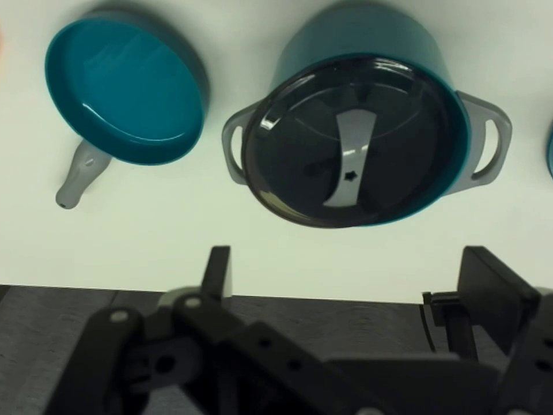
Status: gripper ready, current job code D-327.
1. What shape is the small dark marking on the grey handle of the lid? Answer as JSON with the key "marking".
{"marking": "star"}
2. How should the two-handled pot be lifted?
Hold it by both side handles and keep it level so the lid doesn't slide off.
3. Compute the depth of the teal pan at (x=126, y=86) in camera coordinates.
about 30.8cm
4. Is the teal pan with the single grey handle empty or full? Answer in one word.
Empty
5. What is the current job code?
The current job code is D-327.
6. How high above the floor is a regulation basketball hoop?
A regulation basketball hoop is 10 feet, or about 3.05 metres, above the floor.
